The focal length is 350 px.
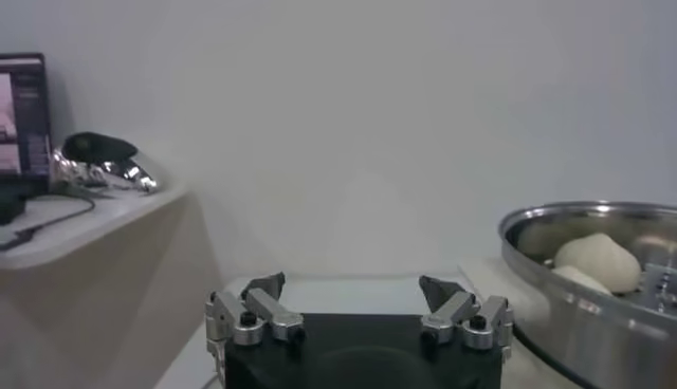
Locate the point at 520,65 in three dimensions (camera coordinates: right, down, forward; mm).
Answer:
(307, -222, 587)

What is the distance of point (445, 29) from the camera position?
1.907 feet

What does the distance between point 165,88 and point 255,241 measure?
1.104ft

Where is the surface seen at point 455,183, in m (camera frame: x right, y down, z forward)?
(0.215, -0.023, 0.649)

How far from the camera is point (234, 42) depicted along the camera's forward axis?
2.008ft

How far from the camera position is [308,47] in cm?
60.6

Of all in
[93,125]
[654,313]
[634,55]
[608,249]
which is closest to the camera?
[654,313]

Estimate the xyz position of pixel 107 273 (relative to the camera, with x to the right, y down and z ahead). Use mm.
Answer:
(-509, 169, 754)

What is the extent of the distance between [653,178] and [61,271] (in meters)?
1.204

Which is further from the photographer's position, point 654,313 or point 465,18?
point 465,18

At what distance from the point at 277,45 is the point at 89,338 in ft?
2.581

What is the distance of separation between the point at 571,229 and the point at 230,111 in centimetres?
56.9

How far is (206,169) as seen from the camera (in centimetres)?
67.8

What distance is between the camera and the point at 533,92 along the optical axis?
0.597 metres

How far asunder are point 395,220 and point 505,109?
27.9 cm

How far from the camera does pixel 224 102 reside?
64.1 cm

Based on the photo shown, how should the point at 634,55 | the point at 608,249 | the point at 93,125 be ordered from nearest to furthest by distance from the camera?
1. the point at 608,249
2. the point at 634,55
3. the point at 93,125

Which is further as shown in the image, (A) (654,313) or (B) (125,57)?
(B) (125,57)

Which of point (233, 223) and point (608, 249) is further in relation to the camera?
point (233, 223)

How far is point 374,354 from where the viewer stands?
13.5 cm

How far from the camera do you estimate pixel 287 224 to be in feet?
2.282

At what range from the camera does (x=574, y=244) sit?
0.383 metres

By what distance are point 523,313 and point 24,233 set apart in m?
0.546
